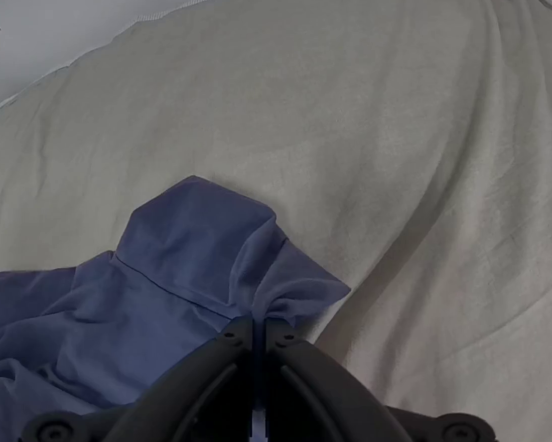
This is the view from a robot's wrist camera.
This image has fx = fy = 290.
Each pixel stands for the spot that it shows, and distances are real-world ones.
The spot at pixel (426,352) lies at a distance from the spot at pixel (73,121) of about 54.3 centimetres.
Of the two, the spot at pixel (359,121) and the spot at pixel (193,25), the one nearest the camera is the spot at pixel (359,121).
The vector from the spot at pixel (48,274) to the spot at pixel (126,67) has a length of 38.9 centimetres.
